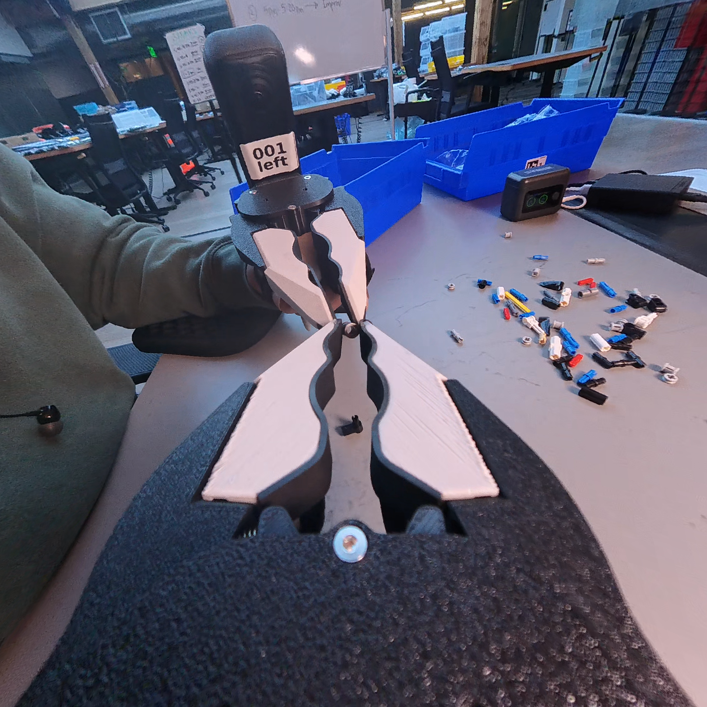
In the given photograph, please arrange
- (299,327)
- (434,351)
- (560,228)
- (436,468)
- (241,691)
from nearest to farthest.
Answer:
1. (241,691)
2. (436,468)
3. (434,351)
4. (299,327)
5. (560,228)

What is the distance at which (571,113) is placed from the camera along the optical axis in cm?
49.3

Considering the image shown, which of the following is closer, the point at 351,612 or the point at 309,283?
the point at 351,612

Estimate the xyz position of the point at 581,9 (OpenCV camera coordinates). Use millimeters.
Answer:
(3078, -4644, 4003)

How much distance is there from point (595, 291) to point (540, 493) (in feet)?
1.051

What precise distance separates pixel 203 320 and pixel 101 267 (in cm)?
11.8

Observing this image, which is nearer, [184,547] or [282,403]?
[184,547]

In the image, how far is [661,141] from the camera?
2.773 meters

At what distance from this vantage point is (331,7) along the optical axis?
1.743 meters

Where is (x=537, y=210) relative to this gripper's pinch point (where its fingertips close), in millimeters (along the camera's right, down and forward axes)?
(273, -198, 289)

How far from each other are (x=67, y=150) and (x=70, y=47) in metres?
4.281

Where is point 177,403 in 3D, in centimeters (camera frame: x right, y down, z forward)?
(-16.7, 4.7, 28.1)

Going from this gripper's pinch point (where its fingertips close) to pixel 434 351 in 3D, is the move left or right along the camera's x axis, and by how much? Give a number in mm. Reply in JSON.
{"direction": "right", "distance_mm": 76}

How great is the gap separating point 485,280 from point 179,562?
0.375m

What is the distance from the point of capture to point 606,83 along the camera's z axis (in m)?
4.003

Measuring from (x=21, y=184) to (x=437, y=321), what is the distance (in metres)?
0.419

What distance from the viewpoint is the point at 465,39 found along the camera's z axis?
13.361 ft

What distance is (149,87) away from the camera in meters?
4.735

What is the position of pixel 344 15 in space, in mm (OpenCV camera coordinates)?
(-52, -2023, 1776)

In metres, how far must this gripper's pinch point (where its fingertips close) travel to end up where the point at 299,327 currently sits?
0.199

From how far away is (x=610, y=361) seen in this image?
0.240 metres

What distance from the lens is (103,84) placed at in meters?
4.698

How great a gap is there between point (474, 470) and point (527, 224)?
49.0 centimetres

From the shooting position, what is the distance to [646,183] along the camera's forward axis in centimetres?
41.4

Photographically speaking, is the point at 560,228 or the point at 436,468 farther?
the point at 560,228

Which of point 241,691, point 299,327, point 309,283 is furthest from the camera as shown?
point 299,327

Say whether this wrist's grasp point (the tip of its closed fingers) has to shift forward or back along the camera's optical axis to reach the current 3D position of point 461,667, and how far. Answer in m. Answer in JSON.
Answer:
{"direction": "back", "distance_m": 0.113}
